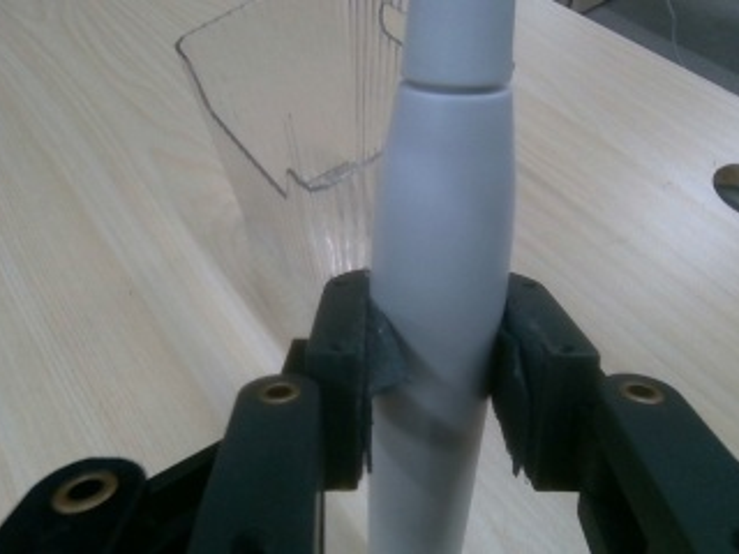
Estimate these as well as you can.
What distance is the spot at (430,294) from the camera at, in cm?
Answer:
Roughly 8.2 centimetres.
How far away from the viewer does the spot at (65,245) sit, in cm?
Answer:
Somewhere near 28.2 centimetres.
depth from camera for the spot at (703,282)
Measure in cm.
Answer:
26.8 centimetres, roughly.
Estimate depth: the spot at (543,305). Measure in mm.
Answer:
Estimated at 87 millimetres.
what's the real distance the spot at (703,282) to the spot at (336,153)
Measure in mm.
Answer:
I'd say 217 millimetres.
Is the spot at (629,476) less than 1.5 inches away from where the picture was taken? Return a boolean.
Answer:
False
